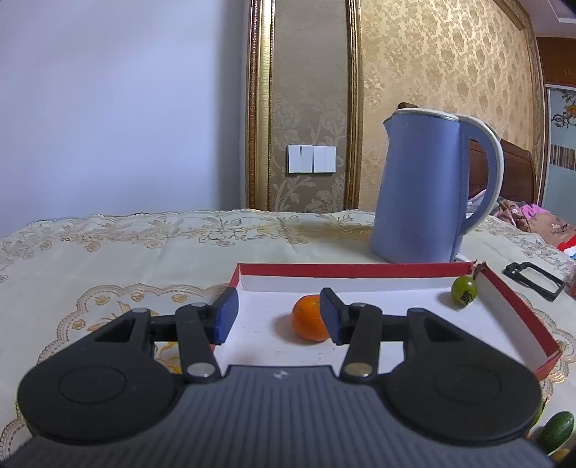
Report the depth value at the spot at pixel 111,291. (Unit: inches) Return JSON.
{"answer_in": 11.0}
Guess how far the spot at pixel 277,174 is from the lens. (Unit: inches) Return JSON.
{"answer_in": 33.1}
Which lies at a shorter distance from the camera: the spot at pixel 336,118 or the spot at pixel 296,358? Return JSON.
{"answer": "spot at pixel 296,358"}
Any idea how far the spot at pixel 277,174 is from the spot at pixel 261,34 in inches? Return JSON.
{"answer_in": 18.0}
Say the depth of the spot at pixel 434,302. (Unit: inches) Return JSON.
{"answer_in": 10.7}
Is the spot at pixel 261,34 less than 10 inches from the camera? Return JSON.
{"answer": false}
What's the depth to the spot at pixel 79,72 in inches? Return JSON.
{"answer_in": 23.1}
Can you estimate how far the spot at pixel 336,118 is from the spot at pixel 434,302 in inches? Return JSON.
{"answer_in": 29.0}
